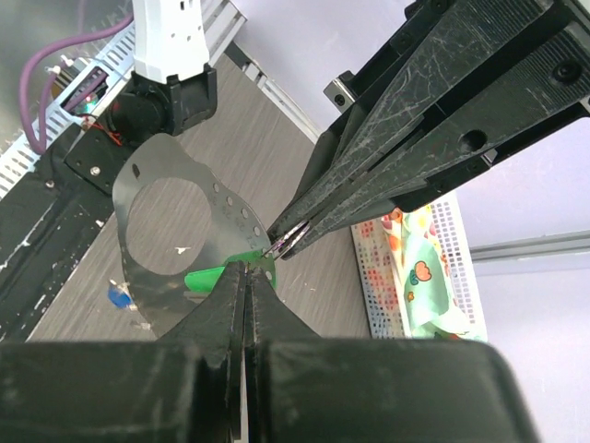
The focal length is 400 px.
In camera coordinates, the point at (519, 284) has a depth of 882mm.
From where the picture was taken, the point at (17, 167) is about 401mm away.
The image puts the point at (293, 129) at a depth of 715mm.
Comparing the point at (238, 280) and the point at (37, 149), the more distant object is the point at (37, 149).
Between the point at (386, 32) and the point at (185, 123), the one that comes first in depth is the point at (185, 123).
